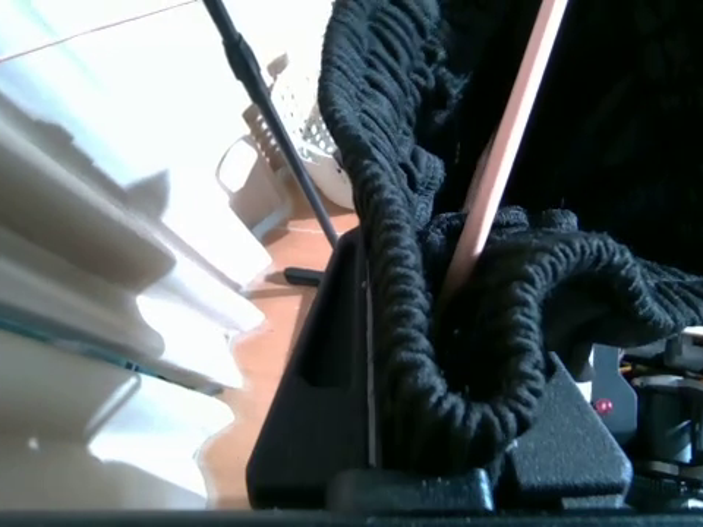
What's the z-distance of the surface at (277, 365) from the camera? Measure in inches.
48.9
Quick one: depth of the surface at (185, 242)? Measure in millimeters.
1031
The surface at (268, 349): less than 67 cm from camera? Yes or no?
No
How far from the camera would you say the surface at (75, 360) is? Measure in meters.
0.705
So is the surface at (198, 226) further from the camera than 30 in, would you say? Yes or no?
Yes
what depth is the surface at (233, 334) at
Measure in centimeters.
123.9
